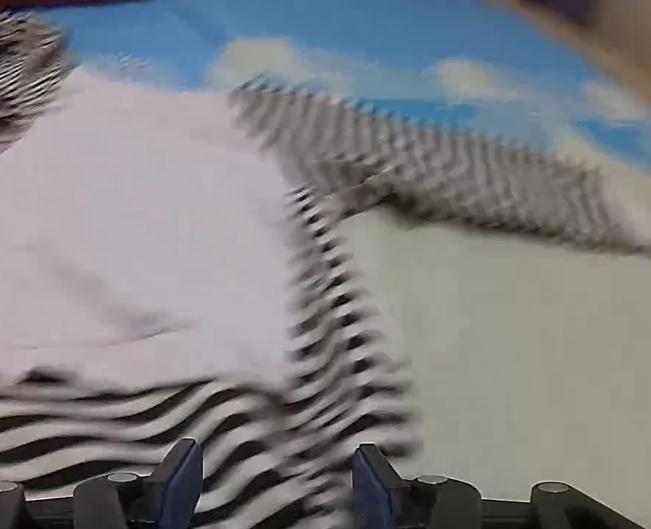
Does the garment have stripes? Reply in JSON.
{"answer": "yes"}
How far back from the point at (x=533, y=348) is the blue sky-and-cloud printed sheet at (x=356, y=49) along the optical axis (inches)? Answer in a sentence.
How much farther the blue sky-and-cloud printed sheet at (x=356, y=49) is than the point at (x=533, y=348) from the camera: 15.9 inches.
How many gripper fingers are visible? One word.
Two
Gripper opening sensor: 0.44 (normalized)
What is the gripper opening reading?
The gripper opening reading is 0.44 (normalized).
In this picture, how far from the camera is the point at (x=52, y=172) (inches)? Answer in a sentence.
Looking through the camera, the point at (x=52, y=172) is about 14.8 inches away.
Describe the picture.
A striped black-and-white long-sleeved garment with a plain pale panel lies spread on a surface with a blue, cloud-like print, with dark gripper fingers at the bottom edge.
